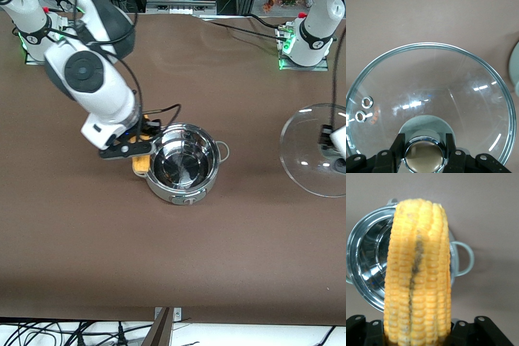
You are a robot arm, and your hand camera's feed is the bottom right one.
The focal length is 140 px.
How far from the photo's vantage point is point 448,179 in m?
0.360

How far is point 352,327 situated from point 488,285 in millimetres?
380

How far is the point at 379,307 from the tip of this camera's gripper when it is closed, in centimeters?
21.9

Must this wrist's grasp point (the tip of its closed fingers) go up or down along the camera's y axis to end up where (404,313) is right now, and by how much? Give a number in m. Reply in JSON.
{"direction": "up", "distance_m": 0.026}

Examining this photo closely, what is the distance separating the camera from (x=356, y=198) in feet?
1.358

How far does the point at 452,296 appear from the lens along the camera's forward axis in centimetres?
43.2

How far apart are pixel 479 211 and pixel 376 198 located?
11.55 inches

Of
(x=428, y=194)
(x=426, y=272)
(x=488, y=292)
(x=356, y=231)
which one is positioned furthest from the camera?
(x=488, y=292)

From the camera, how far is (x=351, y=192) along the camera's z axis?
412 millimetres

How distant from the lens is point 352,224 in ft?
1.428

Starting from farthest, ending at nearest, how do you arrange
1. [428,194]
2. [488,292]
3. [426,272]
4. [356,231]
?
1. [488,292]
2. [428,194]
3. [356,231]
4. [426,272]

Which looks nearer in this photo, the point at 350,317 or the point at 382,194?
the point at 350,317

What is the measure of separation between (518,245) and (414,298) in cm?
37.2

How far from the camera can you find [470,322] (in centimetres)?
44.1

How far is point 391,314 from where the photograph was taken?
9.0cm

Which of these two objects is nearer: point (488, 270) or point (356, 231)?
point (356, 231)

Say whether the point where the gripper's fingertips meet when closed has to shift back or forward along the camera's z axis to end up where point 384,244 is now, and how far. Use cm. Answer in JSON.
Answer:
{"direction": "forward", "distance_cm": 20.0}

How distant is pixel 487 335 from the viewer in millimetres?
89

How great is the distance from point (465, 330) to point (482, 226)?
322mm

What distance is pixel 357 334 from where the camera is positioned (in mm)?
99

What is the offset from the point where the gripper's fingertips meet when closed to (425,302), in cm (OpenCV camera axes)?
(0.6, -3.3, -7.4)

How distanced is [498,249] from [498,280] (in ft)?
0.298

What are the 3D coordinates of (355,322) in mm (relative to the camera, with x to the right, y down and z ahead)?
(-56, 46, 101)

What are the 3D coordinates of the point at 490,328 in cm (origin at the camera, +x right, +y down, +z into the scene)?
(4.0, 4.7, 9.4)

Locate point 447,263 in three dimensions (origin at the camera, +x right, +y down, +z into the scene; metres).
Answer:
(0.011, 0.003, 0.100)

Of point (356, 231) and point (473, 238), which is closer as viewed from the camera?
point (356, 231)

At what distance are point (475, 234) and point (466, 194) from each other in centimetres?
10.6
